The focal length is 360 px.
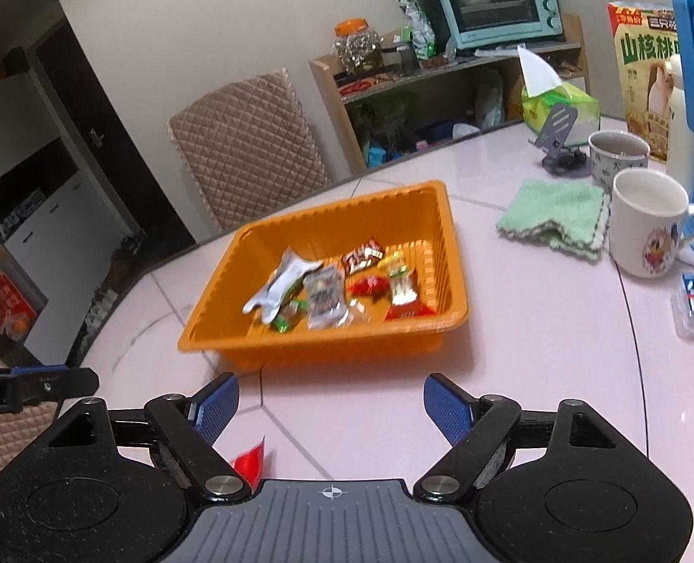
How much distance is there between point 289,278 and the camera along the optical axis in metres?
0.441

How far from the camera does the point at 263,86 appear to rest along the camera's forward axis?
3.363 feet

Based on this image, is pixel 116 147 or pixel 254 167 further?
pixel 116 147

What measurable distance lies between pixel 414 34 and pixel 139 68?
3.311ft

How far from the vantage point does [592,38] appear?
82.1cm

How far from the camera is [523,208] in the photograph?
393 mm

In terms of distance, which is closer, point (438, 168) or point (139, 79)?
point (438, 168)

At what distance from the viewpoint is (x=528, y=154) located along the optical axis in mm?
525

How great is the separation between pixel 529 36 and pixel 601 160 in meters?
0.938

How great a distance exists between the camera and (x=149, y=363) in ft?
1.470

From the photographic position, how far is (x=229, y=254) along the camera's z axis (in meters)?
0.447

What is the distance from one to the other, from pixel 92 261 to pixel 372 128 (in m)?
2.358

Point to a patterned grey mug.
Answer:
(616, 153)

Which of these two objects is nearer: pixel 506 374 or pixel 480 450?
pixel 480 450

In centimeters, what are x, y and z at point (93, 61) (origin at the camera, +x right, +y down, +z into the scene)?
(-96.2, -86.1, 97.7)

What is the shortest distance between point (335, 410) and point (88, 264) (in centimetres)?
279.3

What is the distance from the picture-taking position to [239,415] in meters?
0.342

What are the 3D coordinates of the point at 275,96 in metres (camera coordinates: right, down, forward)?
(-0.220, -0.584, 1.043)
